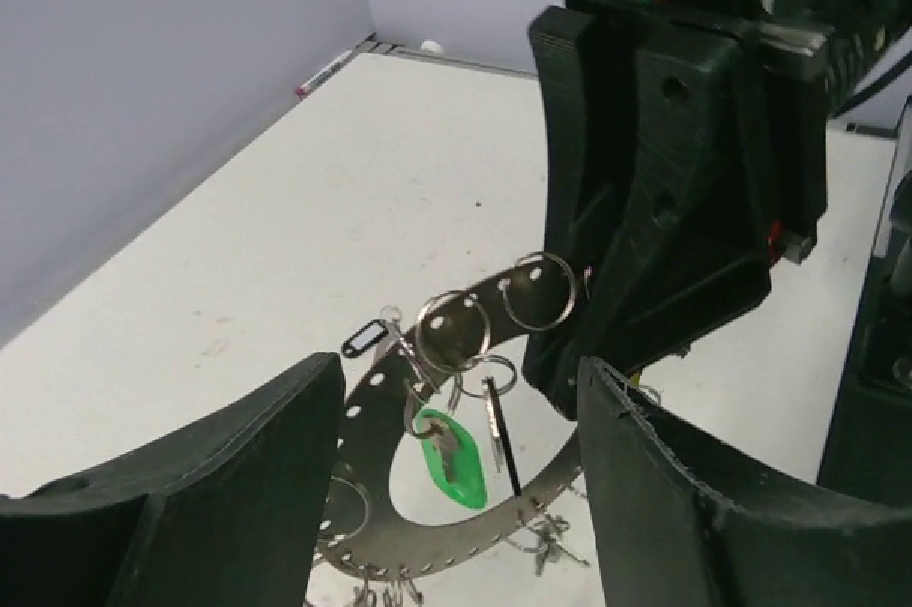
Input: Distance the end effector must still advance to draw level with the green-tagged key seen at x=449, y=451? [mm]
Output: 8 mm or so.
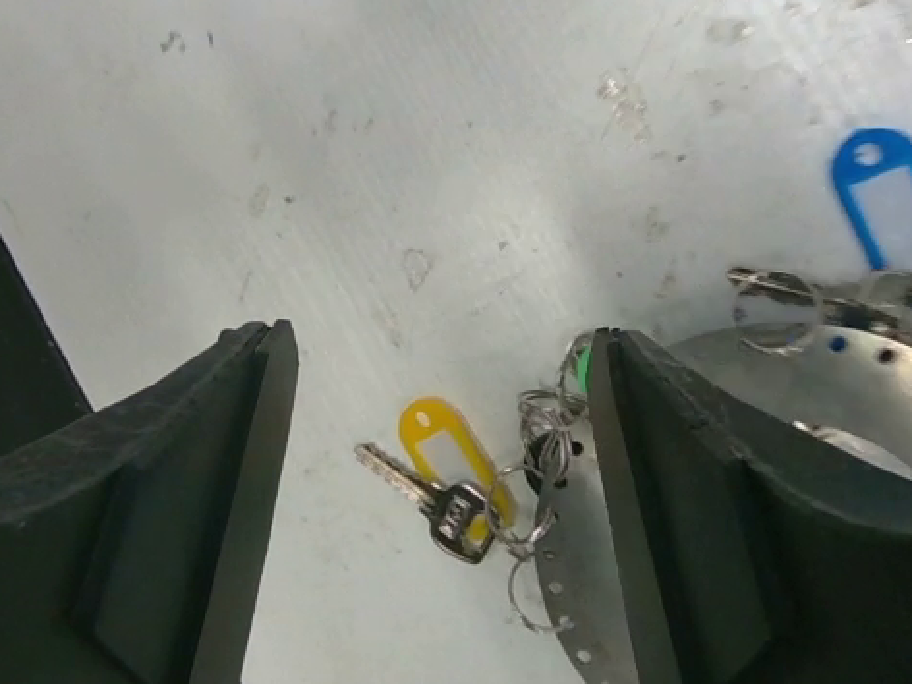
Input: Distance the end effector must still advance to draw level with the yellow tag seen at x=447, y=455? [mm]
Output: 36 mm or so.
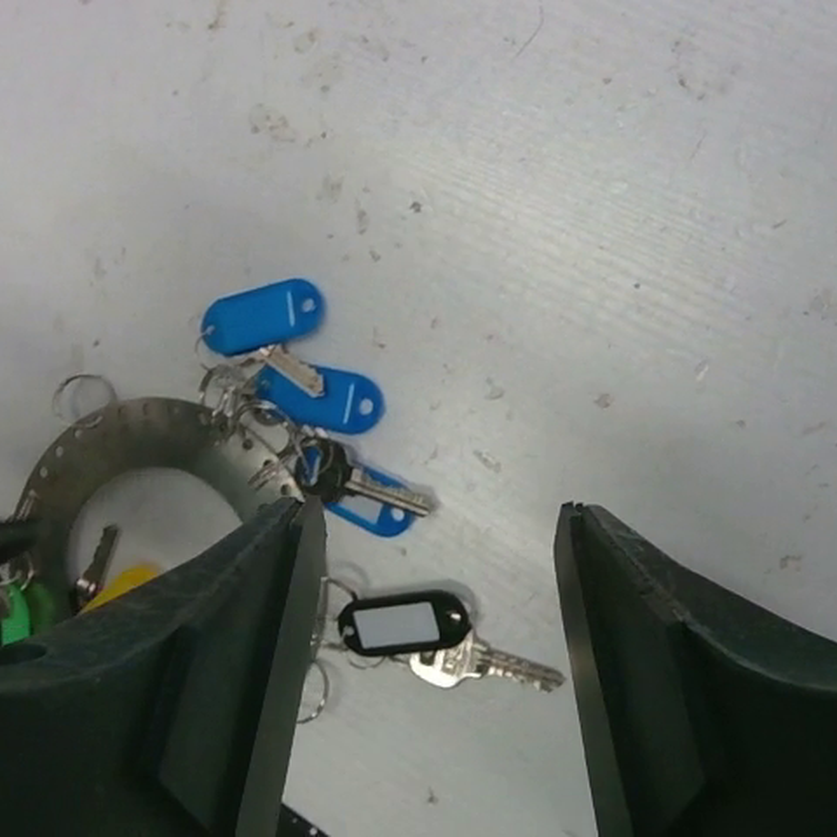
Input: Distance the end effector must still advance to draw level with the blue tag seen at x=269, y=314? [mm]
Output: 125 mm or so.
